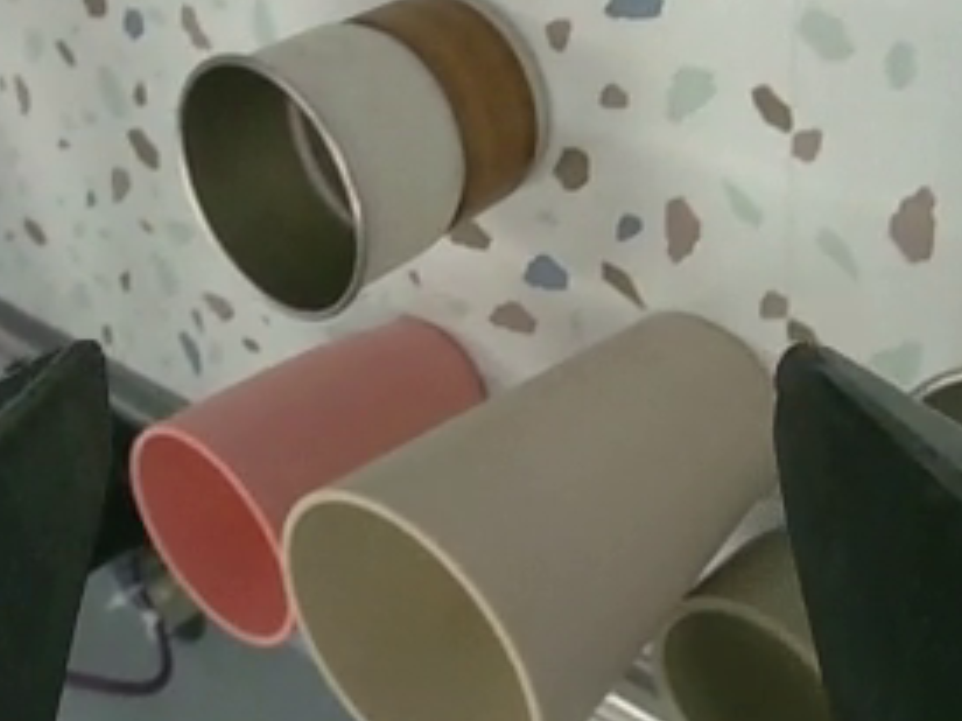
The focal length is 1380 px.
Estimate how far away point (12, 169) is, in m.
0.677
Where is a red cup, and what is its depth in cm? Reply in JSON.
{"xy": [372, 386], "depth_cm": 45.3}
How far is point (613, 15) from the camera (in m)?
0.379
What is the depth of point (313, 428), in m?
0.429
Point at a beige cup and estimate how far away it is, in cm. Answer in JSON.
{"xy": [487, 572], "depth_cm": 30.2}
